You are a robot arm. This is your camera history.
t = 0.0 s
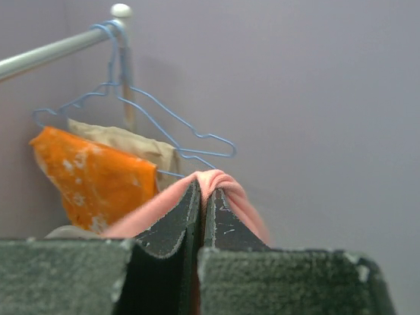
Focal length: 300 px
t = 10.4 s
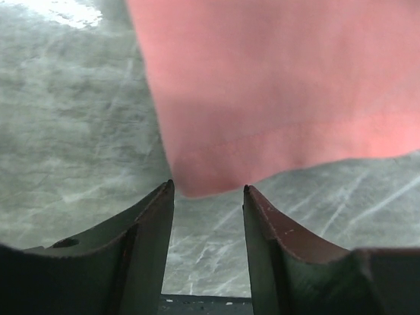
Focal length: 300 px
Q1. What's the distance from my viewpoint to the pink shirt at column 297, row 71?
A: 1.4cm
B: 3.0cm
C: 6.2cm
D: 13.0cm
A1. D

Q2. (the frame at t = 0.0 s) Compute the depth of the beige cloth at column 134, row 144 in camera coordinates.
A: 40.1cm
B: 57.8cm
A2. B

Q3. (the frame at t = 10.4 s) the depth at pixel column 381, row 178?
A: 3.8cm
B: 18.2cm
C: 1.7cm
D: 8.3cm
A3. B

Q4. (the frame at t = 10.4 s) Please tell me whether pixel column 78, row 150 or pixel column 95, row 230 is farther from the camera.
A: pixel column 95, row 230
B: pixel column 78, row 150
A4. B

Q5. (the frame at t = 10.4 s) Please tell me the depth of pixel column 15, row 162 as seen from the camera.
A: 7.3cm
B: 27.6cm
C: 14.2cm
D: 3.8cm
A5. C

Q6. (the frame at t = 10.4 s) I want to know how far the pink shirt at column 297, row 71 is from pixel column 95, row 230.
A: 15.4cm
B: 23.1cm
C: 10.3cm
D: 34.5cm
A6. C

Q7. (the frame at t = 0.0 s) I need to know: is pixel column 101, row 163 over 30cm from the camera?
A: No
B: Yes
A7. B

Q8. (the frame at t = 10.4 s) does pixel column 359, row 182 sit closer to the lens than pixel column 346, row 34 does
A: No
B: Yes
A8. A

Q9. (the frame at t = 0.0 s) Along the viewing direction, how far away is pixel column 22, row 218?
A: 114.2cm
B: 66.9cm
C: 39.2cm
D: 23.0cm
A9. B

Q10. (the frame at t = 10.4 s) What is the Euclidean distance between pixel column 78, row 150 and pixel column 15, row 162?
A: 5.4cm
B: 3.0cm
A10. B

